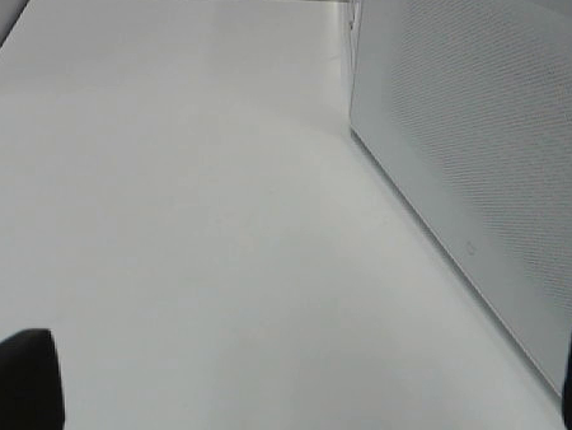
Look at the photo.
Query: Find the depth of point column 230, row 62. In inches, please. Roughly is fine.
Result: Seen from the camera, point column 230, row 62 lies at a depth of 23 in.
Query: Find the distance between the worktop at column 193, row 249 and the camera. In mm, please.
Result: In this image, the depth of the worktop at column 193, row 249 is roughly 434 mm.
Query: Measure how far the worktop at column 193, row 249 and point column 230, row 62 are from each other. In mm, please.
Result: The actual distance between the worktop at column 193, row 249 and point column 230, row 62 is close to 220 mm.
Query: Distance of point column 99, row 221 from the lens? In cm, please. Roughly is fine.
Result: Measured from the camera, point column 99, row 221 is 45 cm away.
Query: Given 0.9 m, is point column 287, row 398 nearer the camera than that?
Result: Yes.
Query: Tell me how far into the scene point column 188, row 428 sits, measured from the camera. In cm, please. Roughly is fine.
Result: From the lens, point column 188, row 428 is about 35 cm away.
